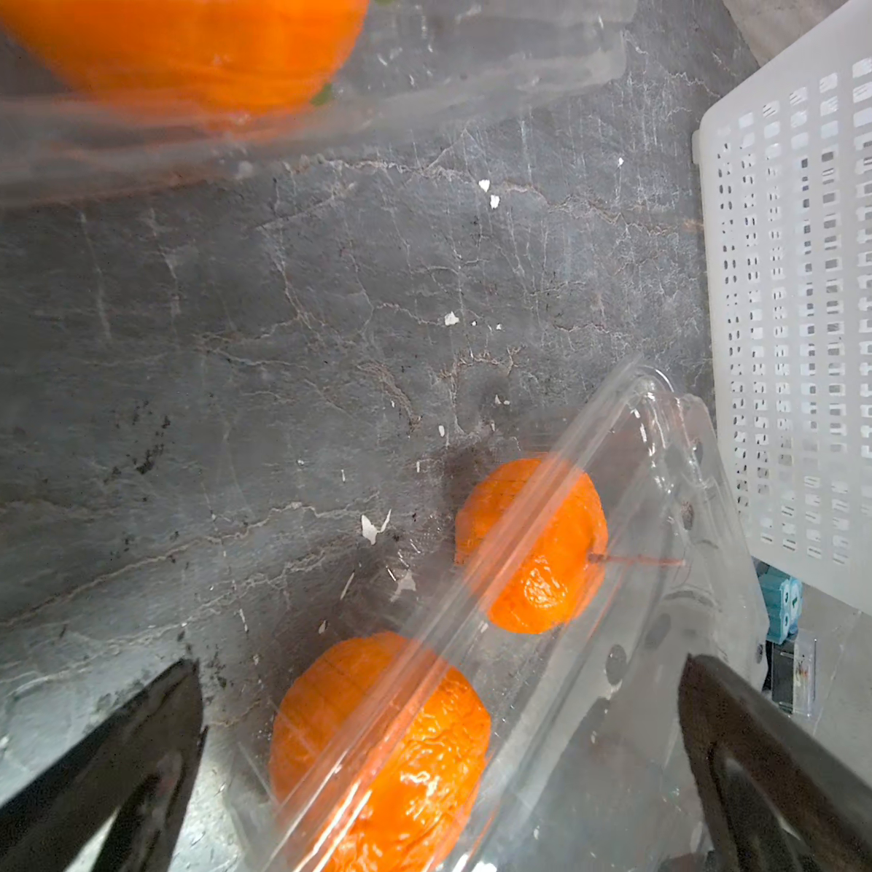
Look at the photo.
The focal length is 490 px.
Looking at this frame, should the TCP go left to align with the white perforated basket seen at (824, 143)? Format: JSON -> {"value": false}
what's the forward distance to the white perforated basket from the fingertips along the gripper's pointing direction
Give it in cm. Format: JSON -> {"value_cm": 21.9}
